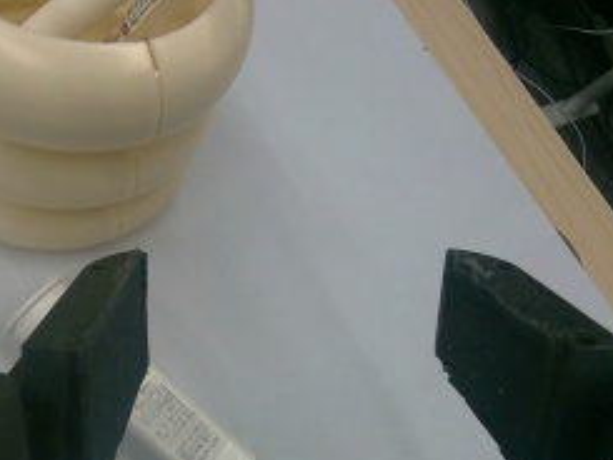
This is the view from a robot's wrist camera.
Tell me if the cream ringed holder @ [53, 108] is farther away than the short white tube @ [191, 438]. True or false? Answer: false
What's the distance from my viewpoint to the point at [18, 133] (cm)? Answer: 12.1 cm
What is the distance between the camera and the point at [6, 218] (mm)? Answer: 161 mm
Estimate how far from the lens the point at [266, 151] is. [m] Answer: 0.254 m
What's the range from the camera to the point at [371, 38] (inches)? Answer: 12.7 in
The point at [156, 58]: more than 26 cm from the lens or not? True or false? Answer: false
